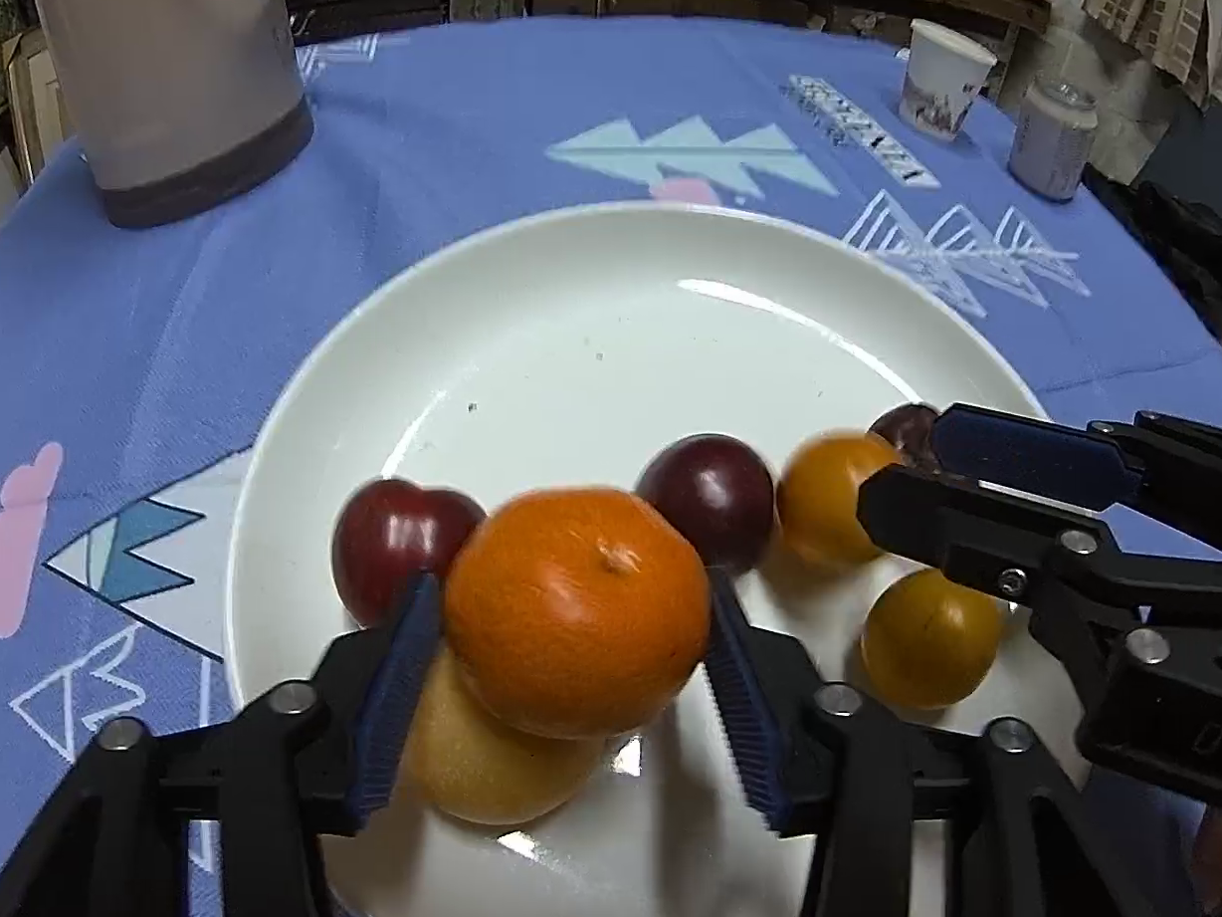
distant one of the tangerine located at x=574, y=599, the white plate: The white plate.
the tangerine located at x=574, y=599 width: 4.5 cm.
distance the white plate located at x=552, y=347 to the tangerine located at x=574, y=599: 13.5 cm.
